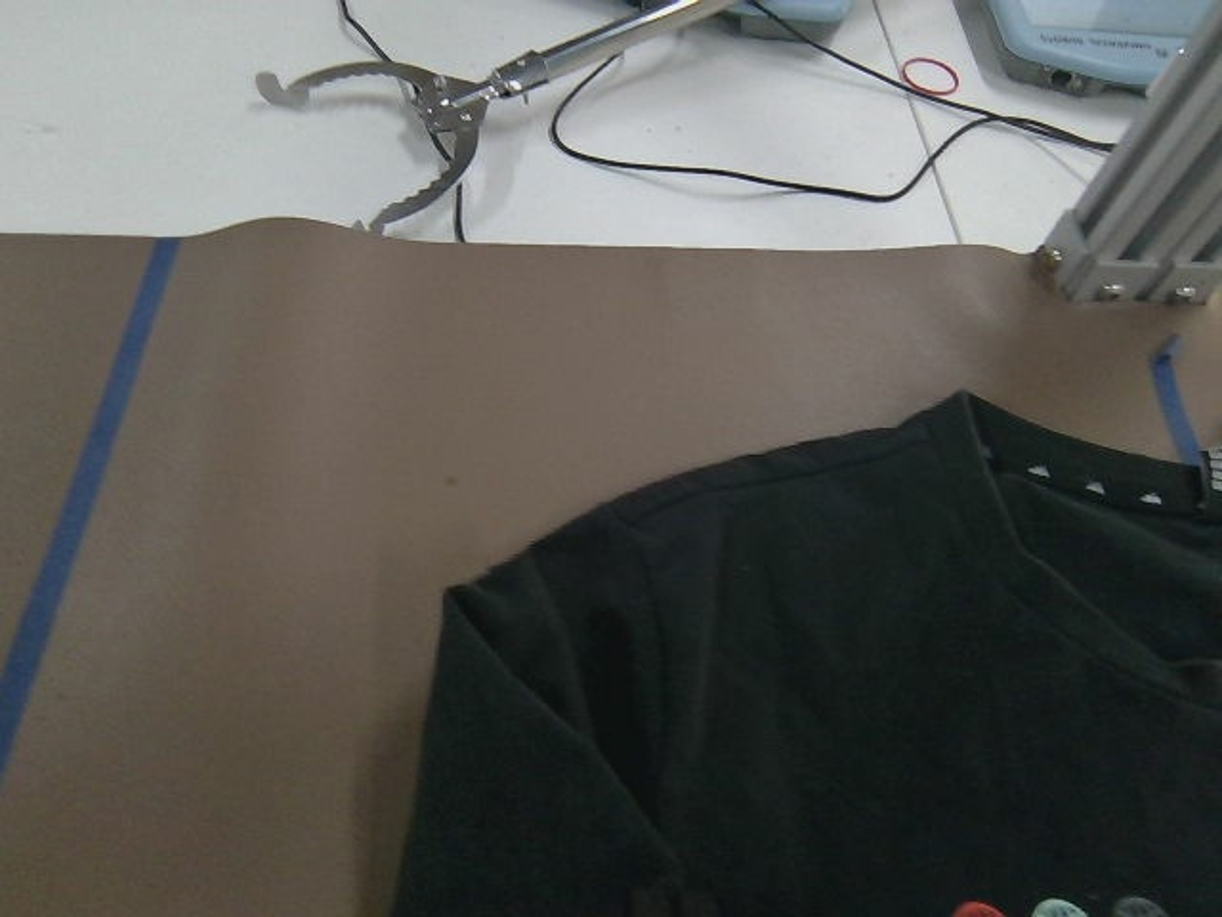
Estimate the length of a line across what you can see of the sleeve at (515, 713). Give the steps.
Real size: about 6.7 cm
Endpoints: (428, 713), (659, 713)
Size in the image = 659 - 428 = 231 px
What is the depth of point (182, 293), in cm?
34.2
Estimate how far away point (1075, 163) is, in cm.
59.7
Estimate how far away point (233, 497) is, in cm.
29.8
